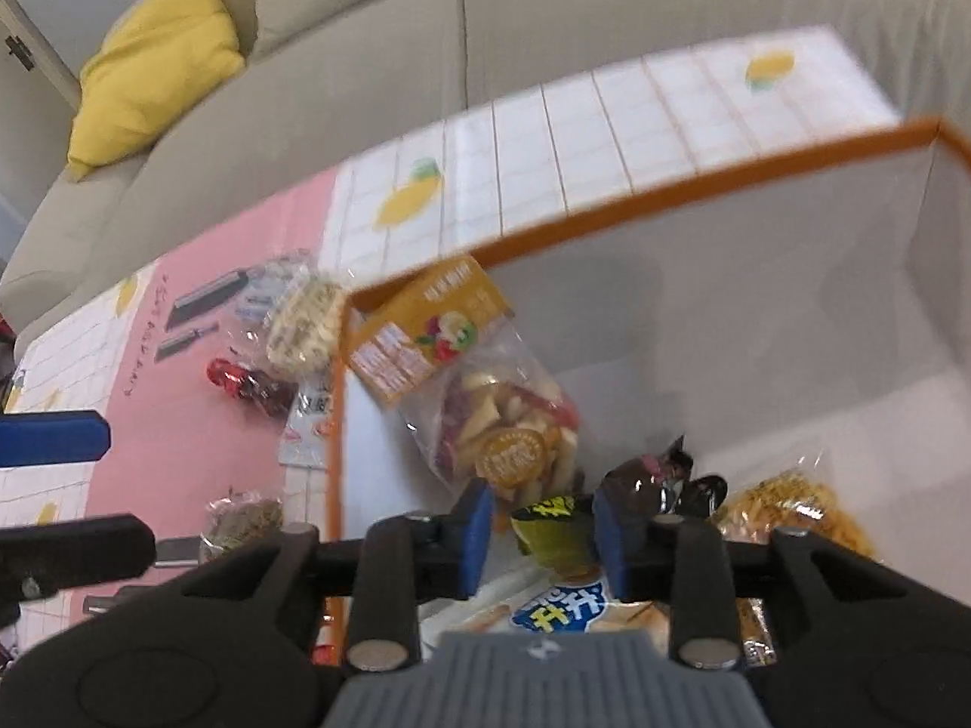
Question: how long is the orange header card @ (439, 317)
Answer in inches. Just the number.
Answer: 2.7

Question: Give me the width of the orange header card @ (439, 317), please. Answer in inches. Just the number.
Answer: 1.4

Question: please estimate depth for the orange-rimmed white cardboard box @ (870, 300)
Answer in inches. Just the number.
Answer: 10.9

